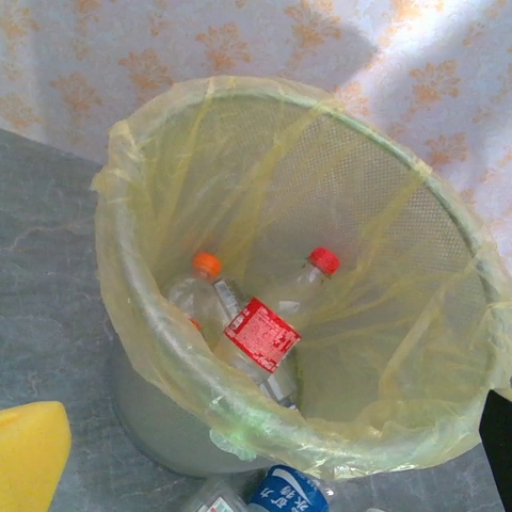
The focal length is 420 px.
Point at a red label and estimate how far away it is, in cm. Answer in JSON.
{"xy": [259, 333], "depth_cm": 38.1}
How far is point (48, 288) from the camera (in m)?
0.452
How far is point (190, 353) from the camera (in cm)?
17.9
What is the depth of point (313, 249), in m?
0.433
